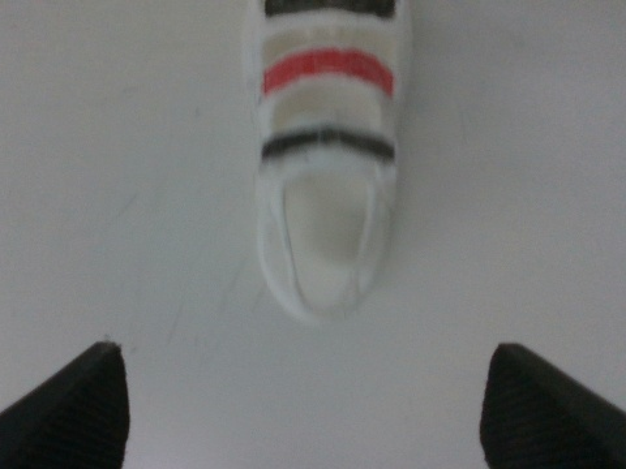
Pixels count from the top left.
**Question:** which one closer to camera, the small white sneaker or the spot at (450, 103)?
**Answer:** the small white sneaker

